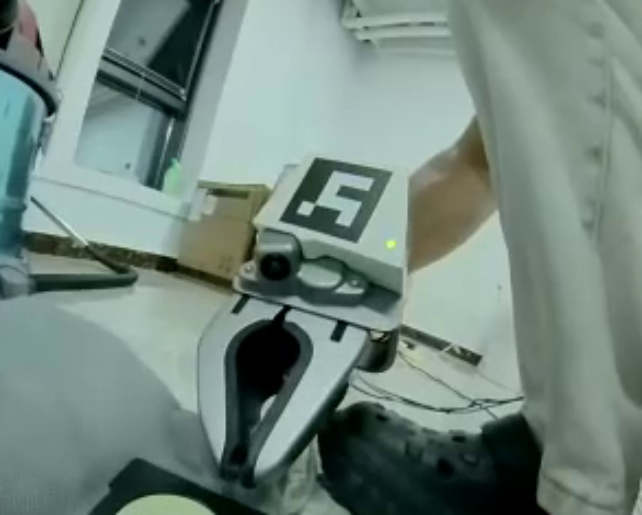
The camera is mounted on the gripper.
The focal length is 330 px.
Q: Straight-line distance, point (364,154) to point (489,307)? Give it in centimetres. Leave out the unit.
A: 156.3
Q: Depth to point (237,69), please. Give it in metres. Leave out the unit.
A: 2.009
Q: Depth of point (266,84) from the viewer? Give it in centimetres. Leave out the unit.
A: 225.3
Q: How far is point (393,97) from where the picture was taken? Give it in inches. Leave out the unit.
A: 122.2
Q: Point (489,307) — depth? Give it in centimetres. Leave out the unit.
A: 253.8
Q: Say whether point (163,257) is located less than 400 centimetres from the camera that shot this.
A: yes
